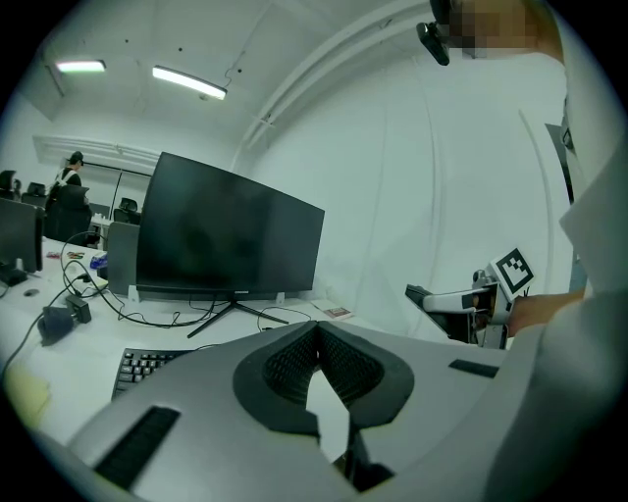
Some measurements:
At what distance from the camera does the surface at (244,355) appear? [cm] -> ~6.1 centimetres
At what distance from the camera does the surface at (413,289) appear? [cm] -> ~21.7 centimetres
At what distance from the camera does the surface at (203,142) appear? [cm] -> ~192.4 centimetres
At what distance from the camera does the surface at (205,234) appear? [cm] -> ~34.2 centimetres
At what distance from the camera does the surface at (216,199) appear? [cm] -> ~34.7 centimetres
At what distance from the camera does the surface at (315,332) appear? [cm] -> ~9.8 centimetres
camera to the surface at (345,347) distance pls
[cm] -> ~7.5 centimetres
